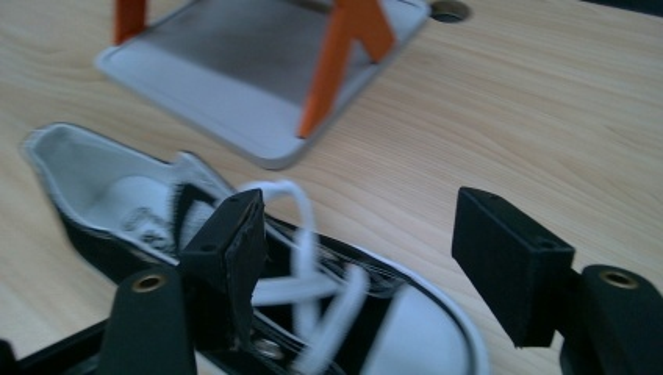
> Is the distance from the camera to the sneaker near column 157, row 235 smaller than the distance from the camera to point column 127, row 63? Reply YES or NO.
YES
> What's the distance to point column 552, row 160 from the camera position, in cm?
approximately 25.3 centimeters
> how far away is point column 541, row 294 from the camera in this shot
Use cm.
approximately 7.0 centimeters
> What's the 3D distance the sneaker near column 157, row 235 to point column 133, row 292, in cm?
approximately 15.3 centimeters
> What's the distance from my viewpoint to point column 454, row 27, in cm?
approximately 34.9 centimeters
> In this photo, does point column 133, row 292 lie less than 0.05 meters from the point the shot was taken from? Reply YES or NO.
NO
